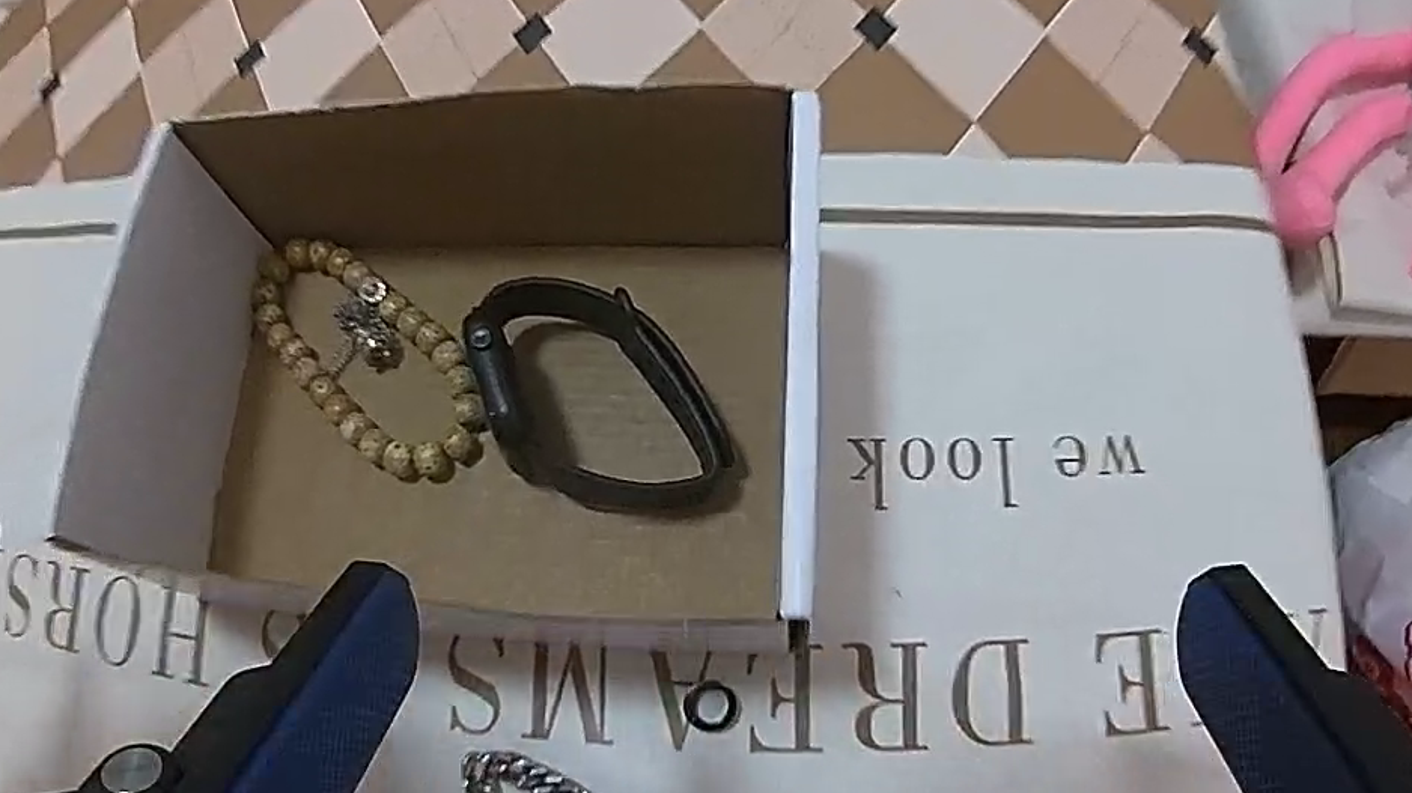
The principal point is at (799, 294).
What translation vector, in centimetres, points from the camera to the black wristband? Axes: x right, y down, z forward. -> [-7.4, -0.2, 23.8]
